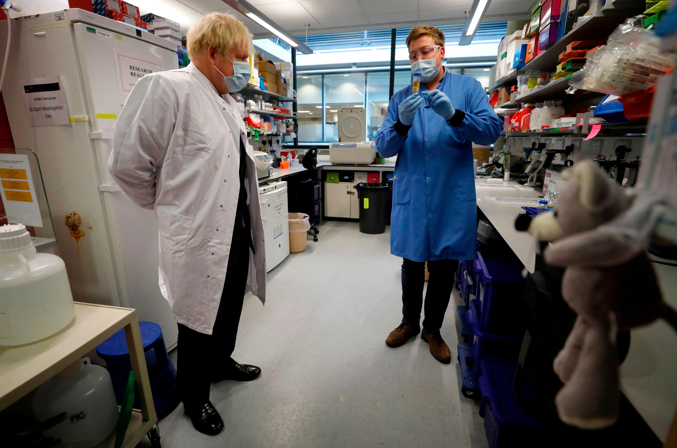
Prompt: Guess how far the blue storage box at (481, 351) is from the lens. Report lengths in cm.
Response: Approx. 183 centimetres.

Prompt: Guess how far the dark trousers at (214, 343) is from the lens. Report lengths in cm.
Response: Approx. 181 centimetres.

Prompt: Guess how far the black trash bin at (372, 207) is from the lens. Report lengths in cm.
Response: Approx. 437 centimetres.

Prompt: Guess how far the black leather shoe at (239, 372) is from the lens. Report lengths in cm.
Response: Approx. 201 centimetres.

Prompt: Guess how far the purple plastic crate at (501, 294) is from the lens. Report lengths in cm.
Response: Approx. 175 centimetres.

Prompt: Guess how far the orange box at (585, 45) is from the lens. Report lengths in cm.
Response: Approx. 201 centimetres.

